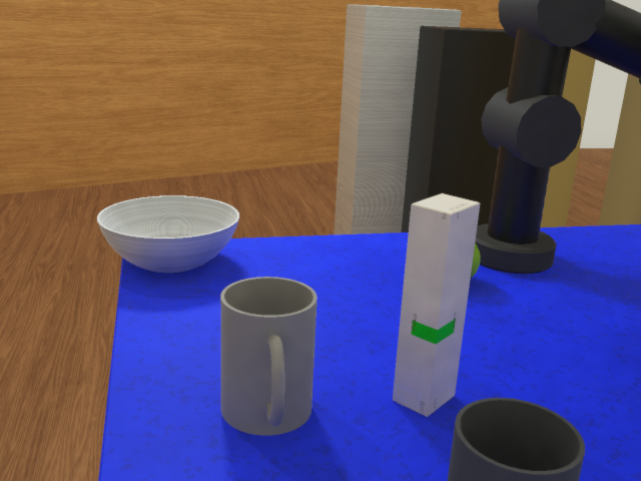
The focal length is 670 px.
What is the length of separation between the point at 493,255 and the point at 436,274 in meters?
0.397

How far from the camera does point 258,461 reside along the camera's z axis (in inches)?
20.49

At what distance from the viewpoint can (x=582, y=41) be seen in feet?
2.708

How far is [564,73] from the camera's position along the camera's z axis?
2.815ft

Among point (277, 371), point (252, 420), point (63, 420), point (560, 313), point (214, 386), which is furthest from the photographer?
point (63, 420)

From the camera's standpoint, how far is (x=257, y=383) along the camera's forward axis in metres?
0.535

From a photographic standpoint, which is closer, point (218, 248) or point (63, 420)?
point (218, 248)

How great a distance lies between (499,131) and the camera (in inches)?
35.18

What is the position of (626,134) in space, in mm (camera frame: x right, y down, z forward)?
(1033, -357, 2261)

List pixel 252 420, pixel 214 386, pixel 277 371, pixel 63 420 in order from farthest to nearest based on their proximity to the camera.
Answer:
pixel 63 420 > pixel 214 386 > pixel 252 420 > pixel 277 371

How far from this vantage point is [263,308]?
0.596m

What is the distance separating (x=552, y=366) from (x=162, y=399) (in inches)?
15.19

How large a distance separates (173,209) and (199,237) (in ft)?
0.549

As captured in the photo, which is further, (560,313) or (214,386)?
(560,313)

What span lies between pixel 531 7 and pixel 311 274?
1.399 ft

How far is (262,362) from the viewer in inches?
20.80

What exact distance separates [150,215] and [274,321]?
48.6 cm

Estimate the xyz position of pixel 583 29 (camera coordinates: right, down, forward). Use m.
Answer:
(0.322, -0.258, 0.820)

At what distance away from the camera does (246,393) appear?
541 millimetres

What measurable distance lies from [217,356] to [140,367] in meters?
0.075

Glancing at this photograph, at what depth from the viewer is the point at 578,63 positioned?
7.477 ft

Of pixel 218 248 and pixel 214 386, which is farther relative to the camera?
pixel 218 248

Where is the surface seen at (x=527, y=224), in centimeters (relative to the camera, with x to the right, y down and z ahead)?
(28.3, -2.1, 91.5)
